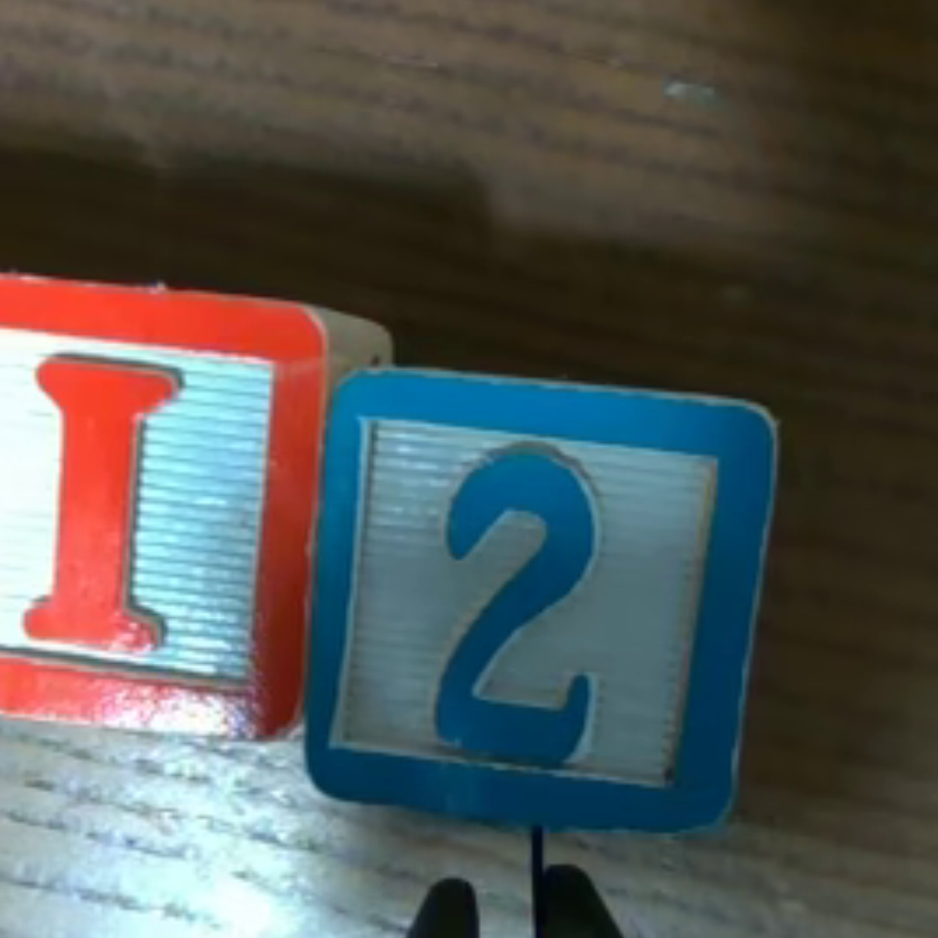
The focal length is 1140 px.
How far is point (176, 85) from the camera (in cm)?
10.1
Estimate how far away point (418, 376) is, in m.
0.075
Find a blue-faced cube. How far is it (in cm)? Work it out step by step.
Location: (544, 509)
Endpoints: (315, 581), (753, 625)
Size in the image = sqrt((753 - 315)^2 + (625 - 581)^2) = 440 px
Actual size ≈ 3.0 cm
Distance from the camera = focal length * actual size / size in the image = 1140 * 3.0 / 440 = 7.8 cm
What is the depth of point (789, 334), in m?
0.102
